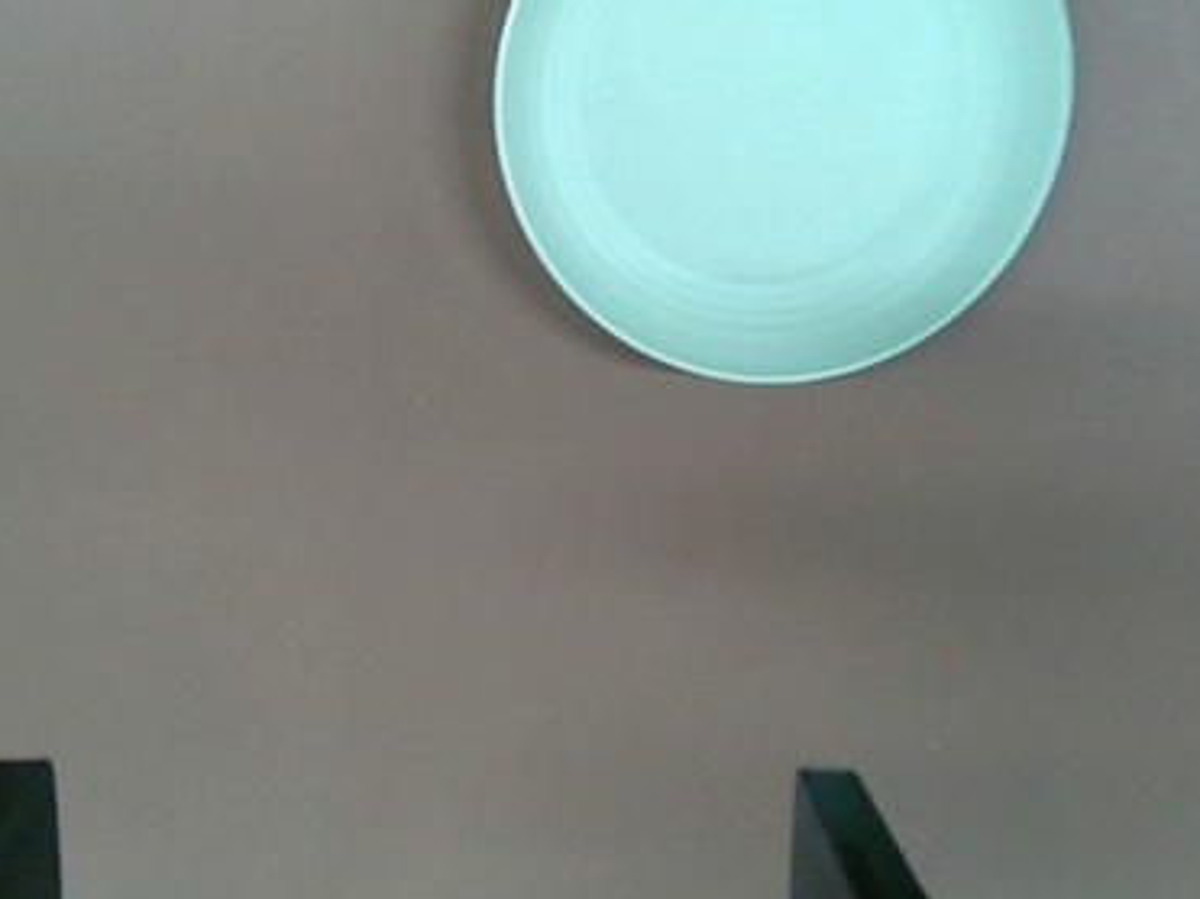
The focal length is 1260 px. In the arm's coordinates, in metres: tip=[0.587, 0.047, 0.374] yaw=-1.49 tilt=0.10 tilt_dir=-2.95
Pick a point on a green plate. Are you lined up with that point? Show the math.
Green plate: at (787, 46)
Where the gripper would land: (474, 294)
Error right in the image ≈ 0.126 m
Error up in the image ≈ 0.100 m
Image right, in the arm's axes = (cos(yaw), sin(yaw)) = (cos(-1.49), sin(-1.49)) = (0.081, -0.997)
Image up, in the arm's axes = (-sin(yaw), cos(yaw)) = (0.997, 0.081)
Move = error right × image right + error up × image up = 0.126 × (0.081, -0.997) + 0.100 × (0.997, 0.081) = (0.110, -0.118) m
Goal = tip + move = (0.587, 0.047) + (0.110, -0.118) = (0.697, -0.071) m
Distance to move = √(0.110² + (-0.118)²) = 0.161 m
Lined up (within 0.02 m)? 0.161 ≥ 0.02, so no
